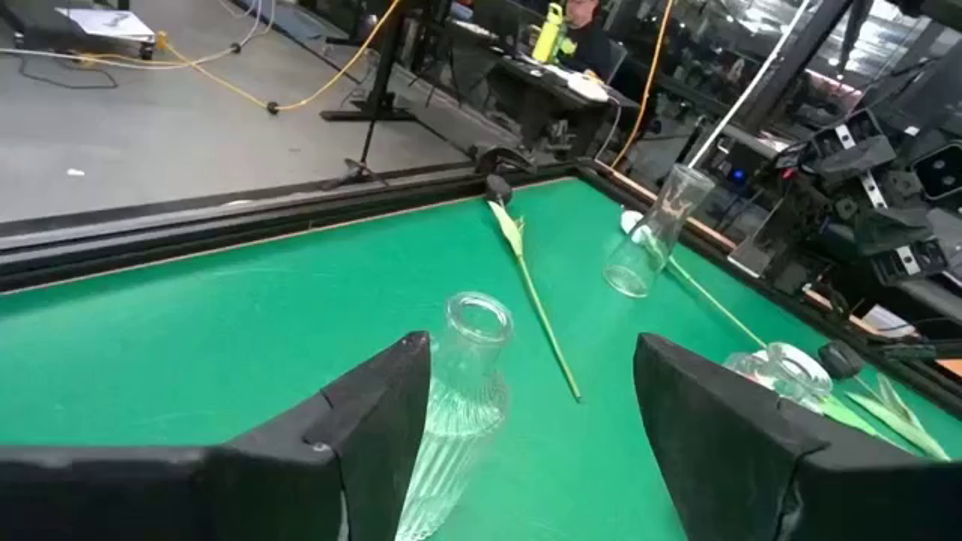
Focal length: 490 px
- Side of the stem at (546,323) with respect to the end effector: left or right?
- Hmm, right.
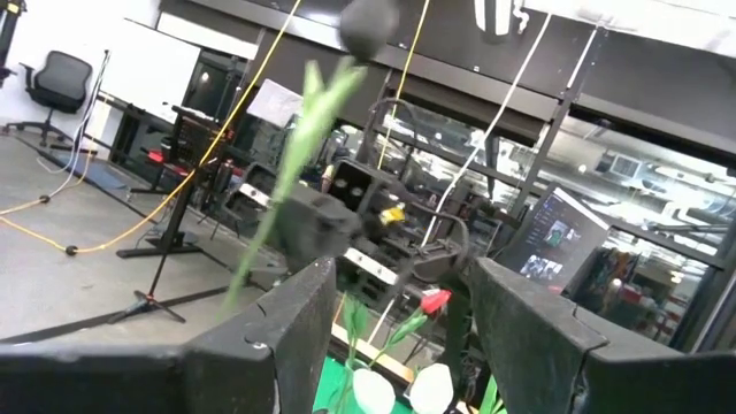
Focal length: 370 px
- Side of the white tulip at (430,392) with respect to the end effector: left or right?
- Hmm, right.
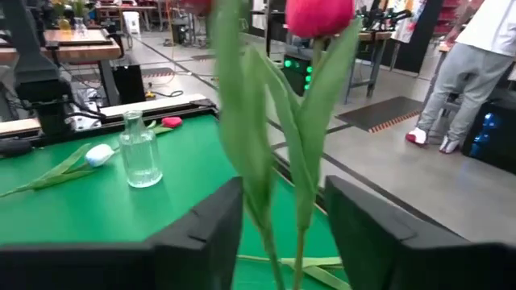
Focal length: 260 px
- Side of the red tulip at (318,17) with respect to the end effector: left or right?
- Hmm, right.
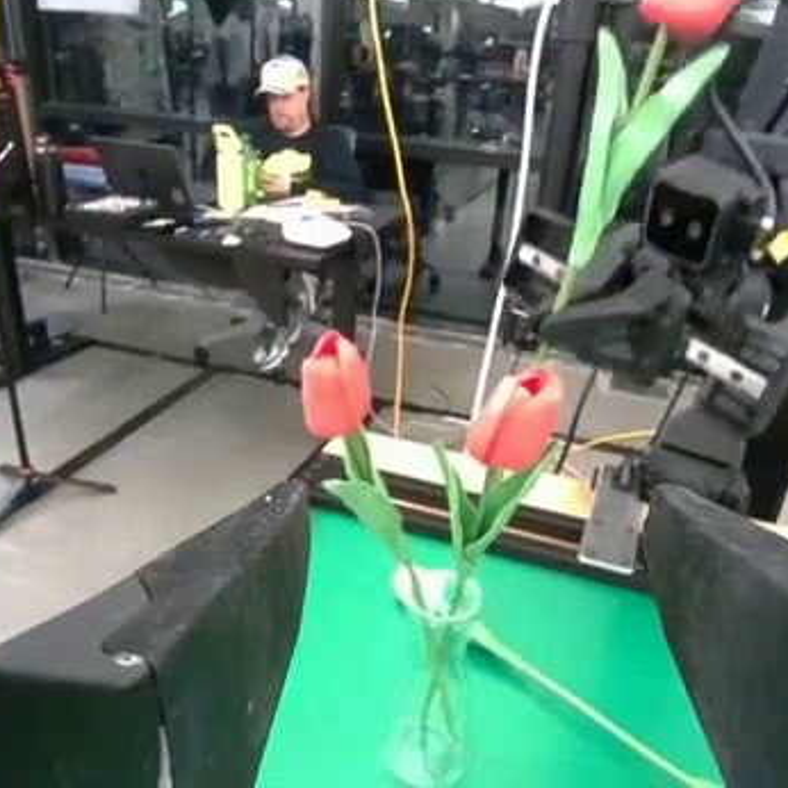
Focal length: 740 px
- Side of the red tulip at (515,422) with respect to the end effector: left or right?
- Hmm, right.
